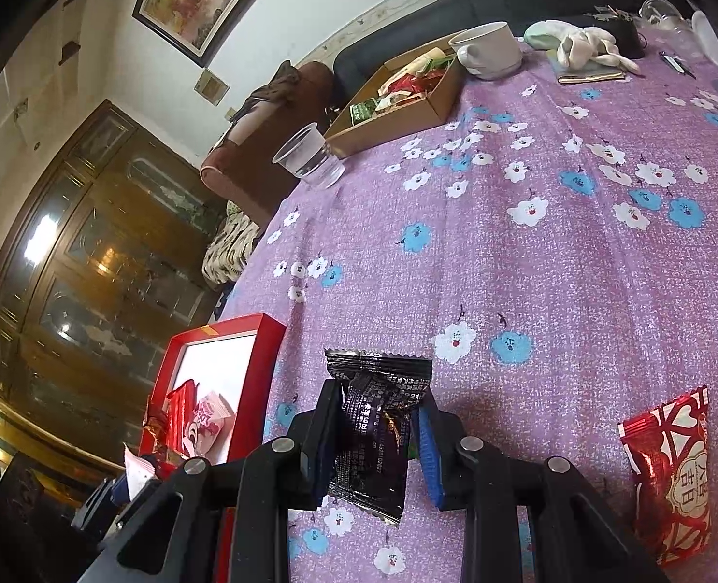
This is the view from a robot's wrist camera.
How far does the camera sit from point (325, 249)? 11 inches.
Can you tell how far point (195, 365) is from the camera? Its depth is about 13 inches.
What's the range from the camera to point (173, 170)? About 102 inches.
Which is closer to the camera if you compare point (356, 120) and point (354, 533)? It looks like point (354, 533) is nearer.
